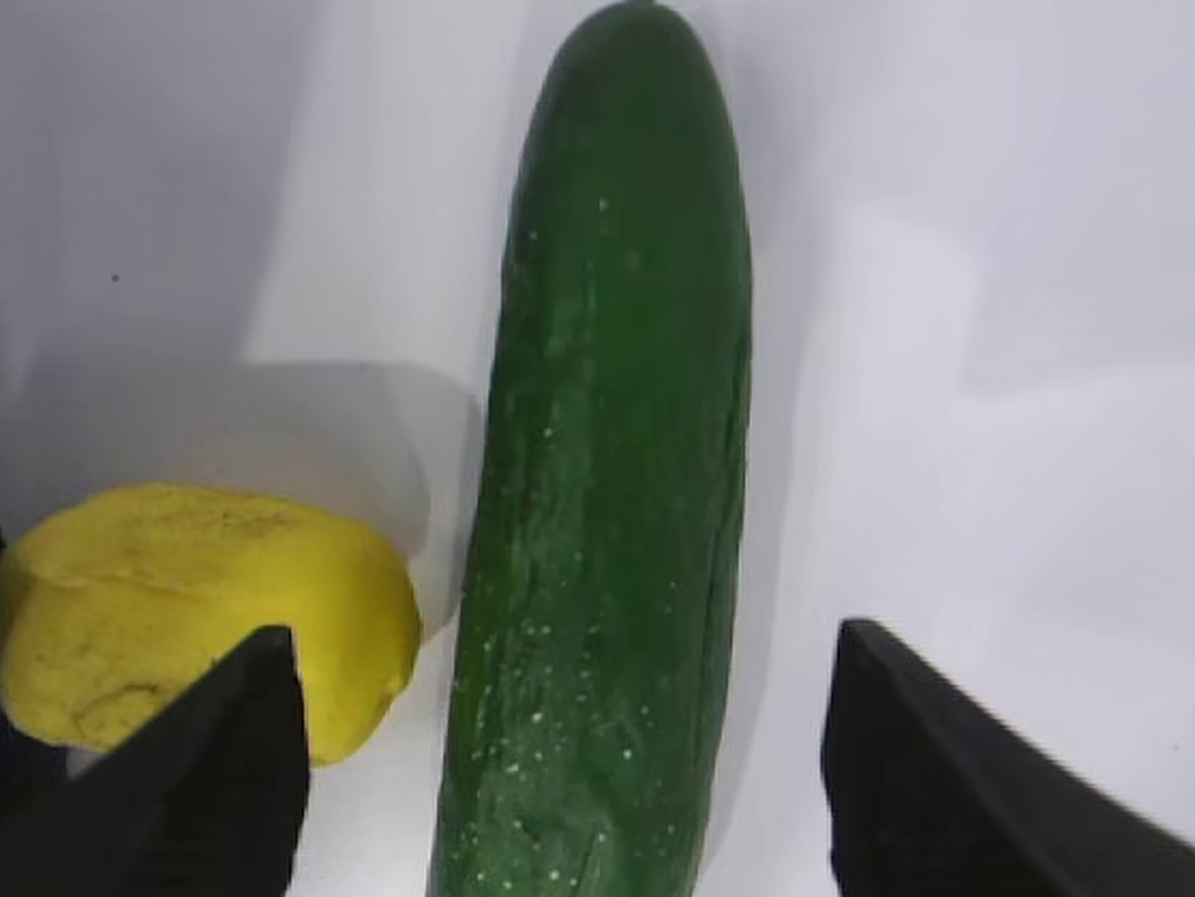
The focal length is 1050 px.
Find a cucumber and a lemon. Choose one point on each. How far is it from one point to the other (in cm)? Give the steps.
Cucumber: at (611, 534), depth ≈ 14.7 cm
Lemon: at (202, 613), depth ≈ 15.5 cm
Difference across the image ≈ 6.1 cm
Depth difference = 15.5 - 14.7 = 0.8 cm
Total distance = √(difference across the image² + depth difference²) = √(6.1² + 0.8²) = 6.2 cm
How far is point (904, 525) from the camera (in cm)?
17.7
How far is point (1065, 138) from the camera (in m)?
0.165
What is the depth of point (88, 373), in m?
0.198
